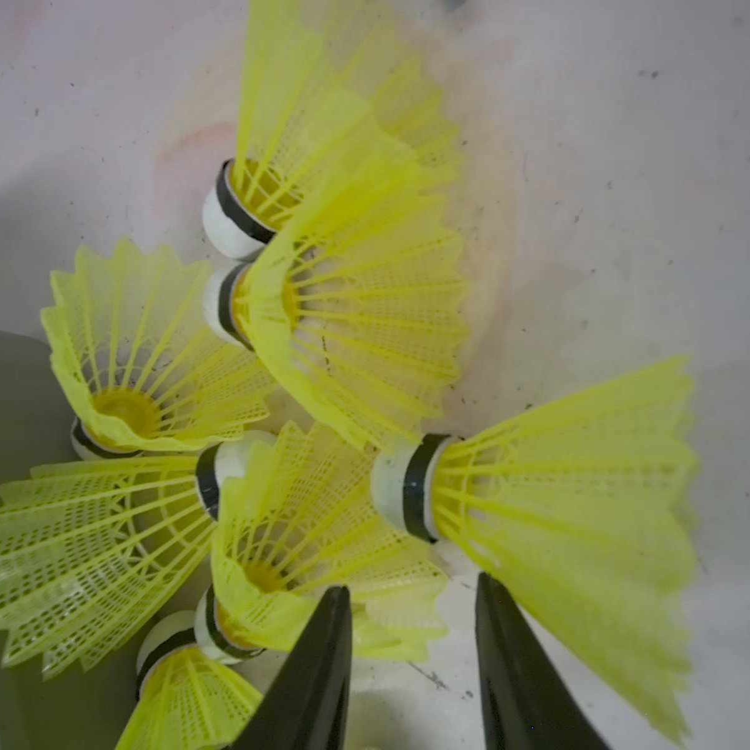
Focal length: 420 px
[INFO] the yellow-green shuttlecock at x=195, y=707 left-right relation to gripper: Left.
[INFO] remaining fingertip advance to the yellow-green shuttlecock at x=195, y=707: 7 millimetres.
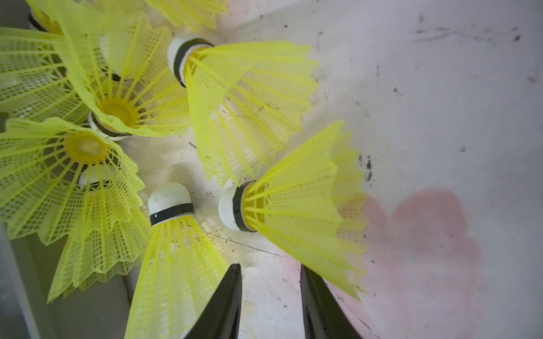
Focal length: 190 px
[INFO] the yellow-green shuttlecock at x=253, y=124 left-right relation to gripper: Left.
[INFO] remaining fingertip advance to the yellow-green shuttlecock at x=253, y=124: 53 millimetres.
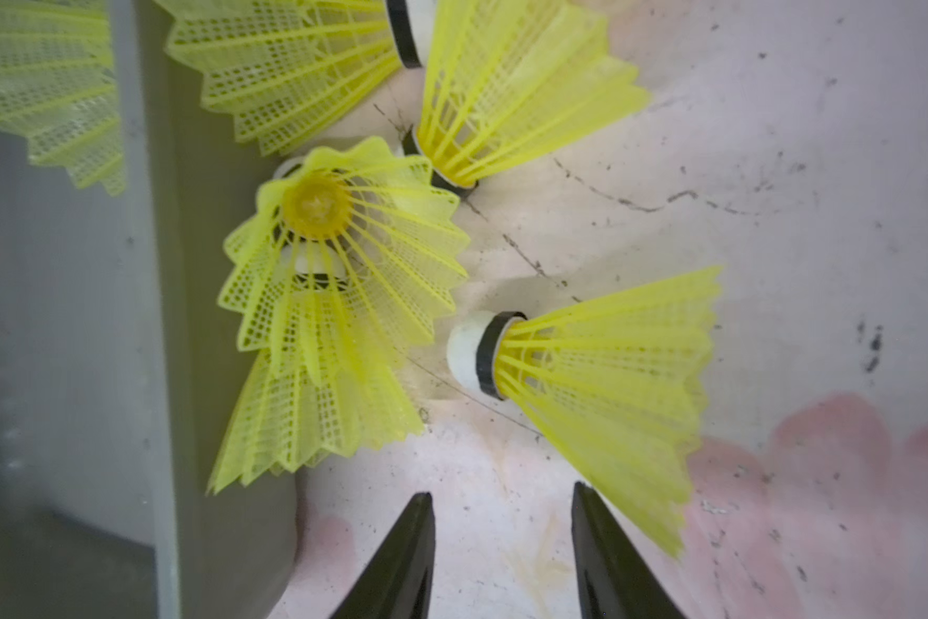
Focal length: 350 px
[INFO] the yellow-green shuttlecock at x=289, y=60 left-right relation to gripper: Left.
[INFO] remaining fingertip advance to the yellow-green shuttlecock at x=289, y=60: 58 millimetres.
